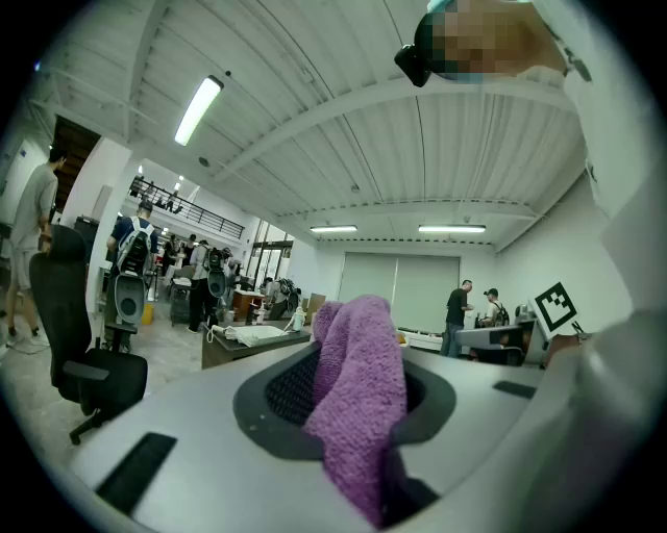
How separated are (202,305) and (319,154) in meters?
2.94

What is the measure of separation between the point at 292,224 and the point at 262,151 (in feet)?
9.21

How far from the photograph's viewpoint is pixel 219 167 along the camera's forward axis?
212.1cm

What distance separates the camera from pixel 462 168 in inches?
57.99

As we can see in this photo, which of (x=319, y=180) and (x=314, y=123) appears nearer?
(x=314, y=123)

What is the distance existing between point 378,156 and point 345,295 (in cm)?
399.6

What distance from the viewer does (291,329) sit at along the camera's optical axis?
1407mm

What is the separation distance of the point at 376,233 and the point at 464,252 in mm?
2464

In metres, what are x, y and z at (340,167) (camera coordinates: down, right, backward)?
(-1.407, 0.061, -2.017)

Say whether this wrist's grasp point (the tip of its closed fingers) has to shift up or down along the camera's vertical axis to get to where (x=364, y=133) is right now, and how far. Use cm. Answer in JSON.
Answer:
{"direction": "up", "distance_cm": 150.9}

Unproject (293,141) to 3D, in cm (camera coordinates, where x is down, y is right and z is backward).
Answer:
(-157.4, -53.4, -163.7)

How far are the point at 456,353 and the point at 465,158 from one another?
10.390ft

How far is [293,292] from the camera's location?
2825 millimetres

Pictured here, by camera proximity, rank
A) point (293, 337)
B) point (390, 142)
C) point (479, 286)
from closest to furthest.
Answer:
1. point (293, 337)
2. point (390, 142)
3. point (479, 286)

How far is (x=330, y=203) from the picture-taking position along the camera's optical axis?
3058 millimetres

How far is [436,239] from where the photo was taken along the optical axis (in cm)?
376.1

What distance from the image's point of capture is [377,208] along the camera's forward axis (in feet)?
9.09

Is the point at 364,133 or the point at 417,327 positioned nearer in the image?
the point at 364,133

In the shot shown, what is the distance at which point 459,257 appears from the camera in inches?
144.56

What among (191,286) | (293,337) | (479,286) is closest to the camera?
(293,337)

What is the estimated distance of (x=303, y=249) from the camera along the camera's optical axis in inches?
227.64

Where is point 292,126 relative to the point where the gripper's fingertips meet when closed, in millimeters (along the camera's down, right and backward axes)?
(-1484, -453, -1157)

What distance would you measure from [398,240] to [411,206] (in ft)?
6.56

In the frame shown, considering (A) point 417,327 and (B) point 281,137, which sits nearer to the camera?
(B) point 281,137

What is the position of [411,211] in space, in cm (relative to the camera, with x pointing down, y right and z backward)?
(-93.6, 129.1, -248.2)

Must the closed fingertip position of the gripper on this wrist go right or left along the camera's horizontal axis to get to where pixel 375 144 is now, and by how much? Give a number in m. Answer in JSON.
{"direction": "right", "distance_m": 0.451}

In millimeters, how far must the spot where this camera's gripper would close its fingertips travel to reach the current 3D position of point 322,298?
5072
